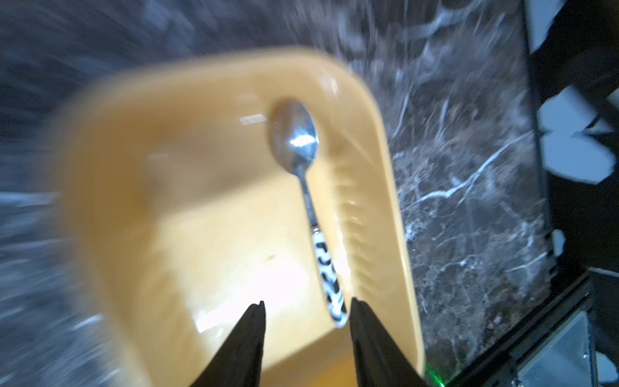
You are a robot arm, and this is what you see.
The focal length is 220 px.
Sideways adjustment for the steel spoon near x=293, y=136? Tell me briefly. -> 0.8 centimetres to the left or so.
Estimate the vertical offset, in the gripper's own frame, from the end-effector axis to the steel spoon near x=293, y=136. Tell me briefly. -> It's 4.6 centimetres up.
tcp to the steel spoon near x=293, y=136 along the approach axis, how far
Tell me briefly. -> Roughly 10.4 centimetres ahead of the tips.
